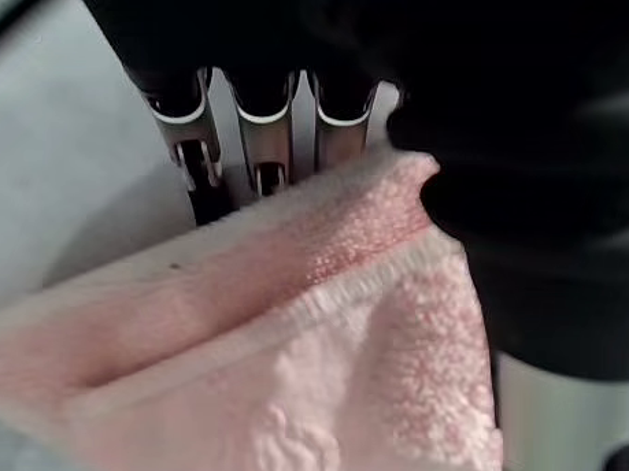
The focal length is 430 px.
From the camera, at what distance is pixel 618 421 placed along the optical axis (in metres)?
0.072

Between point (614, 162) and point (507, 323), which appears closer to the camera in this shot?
point (614, 162)

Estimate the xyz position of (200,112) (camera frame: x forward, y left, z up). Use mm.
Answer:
(118, 31, 33)

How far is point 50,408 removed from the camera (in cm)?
13.1

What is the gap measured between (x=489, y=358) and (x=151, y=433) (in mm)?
106

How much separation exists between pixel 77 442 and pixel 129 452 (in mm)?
17

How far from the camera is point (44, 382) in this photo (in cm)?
13.1

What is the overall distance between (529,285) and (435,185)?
2.2 centimetres

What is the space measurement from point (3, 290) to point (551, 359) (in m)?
0.178

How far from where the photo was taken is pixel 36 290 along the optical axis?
157 mm

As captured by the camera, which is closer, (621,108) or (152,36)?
(621,108)

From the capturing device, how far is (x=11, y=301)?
158 mm

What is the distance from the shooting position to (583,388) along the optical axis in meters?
0.071

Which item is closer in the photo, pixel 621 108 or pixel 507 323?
pixel 621 108

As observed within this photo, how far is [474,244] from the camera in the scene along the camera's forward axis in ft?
0.224

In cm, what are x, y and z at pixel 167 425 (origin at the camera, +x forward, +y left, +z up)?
(13.0, 4.7, -6.0)

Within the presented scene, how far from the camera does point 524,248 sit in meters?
0.062

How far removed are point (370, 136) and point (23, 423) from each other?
14.7 cm

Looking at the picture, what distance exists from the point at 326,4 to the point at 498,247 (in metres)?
0.044

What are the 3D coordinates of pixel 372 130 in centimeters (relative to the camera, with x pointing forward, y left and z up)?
(14.0, -1.8, 3.3)

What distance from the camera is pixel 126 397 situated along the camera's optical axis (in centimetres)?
12.7
